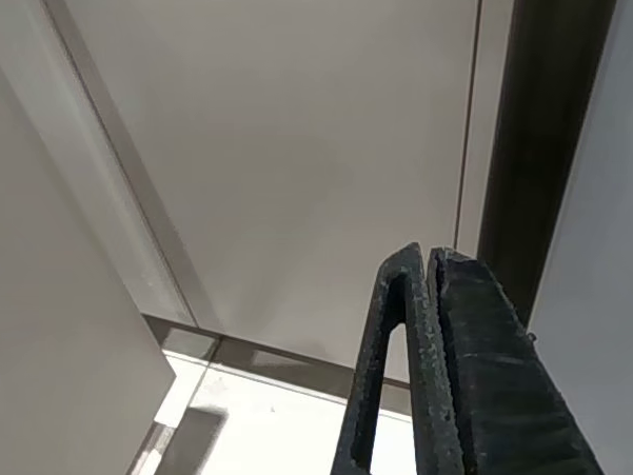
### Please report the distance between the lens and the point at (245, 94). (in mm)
Approximately 528mm

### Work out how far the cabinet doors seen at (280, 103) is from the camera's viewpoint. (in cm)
Approximately 52.4cm

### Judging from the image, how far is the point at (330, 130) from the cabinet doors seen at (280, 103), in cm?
Approximately 4.2cm

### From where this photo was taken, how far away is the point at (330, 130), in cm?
Approximately 52.8cm

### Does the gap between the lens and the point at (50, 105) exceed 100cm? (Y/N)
N

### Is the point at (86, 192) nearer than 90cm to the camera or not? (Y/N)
Y

